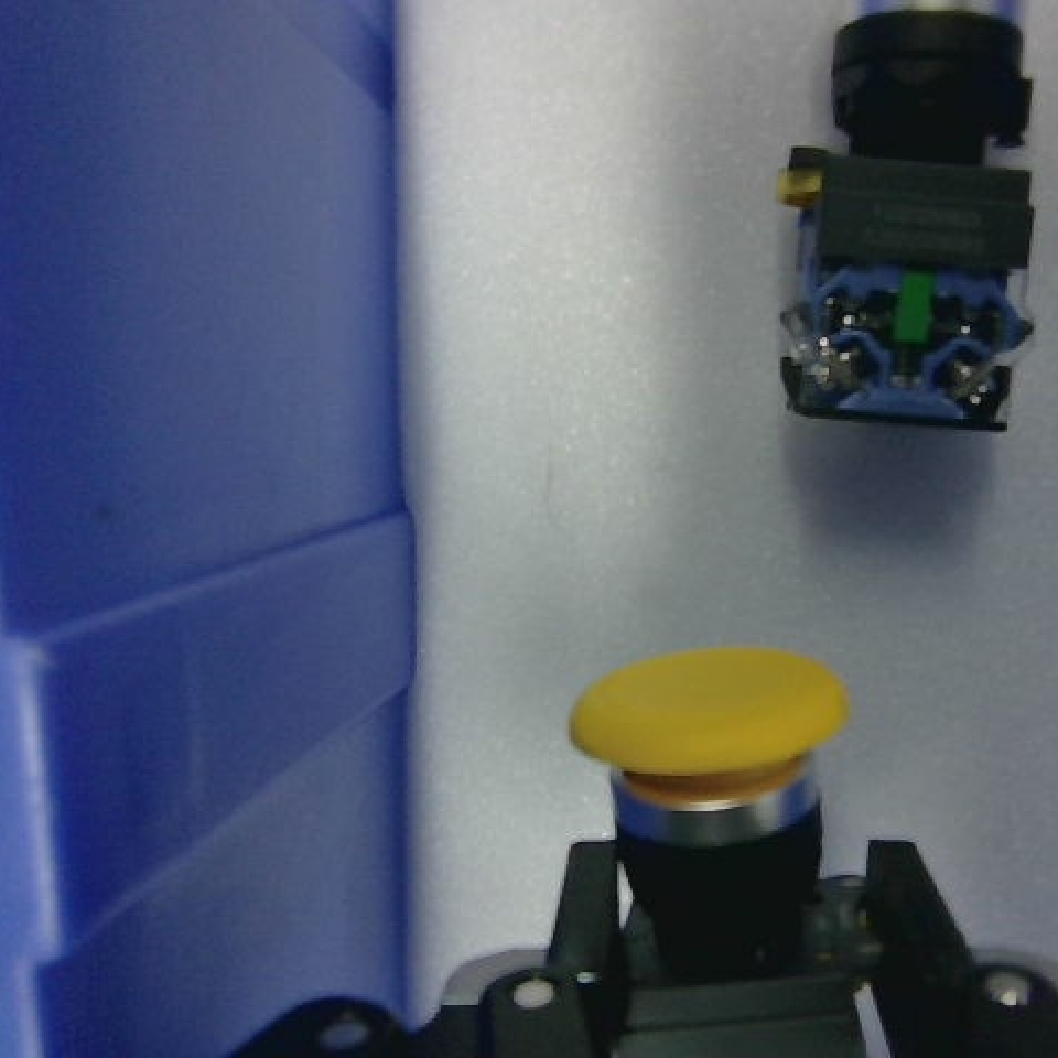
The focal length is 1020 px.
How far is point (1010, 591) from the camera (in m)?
0.193
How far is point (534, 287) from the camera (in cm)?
18.8
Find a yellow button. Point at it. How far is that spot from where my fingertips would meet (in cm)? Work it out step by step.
Where the fingertips would meet: pixel (757, 899), depth ≈ 16.0 cm
Yellow button: pixel (713, 710), depth ≈ 13.7 cm
Forward = object depth - fingertip depth = 13.7 - 16.0 = -2.3 cm
Right of the fingertips ≈ -0.8 cm
Down from the fingertips ≈ -3.4 cm
Total distance = √(forward² + right² + down²) = √((-2.3)² + (-0.8)² + (-3.4)²) = 4.2 cm
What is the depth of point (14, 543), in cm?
9.0
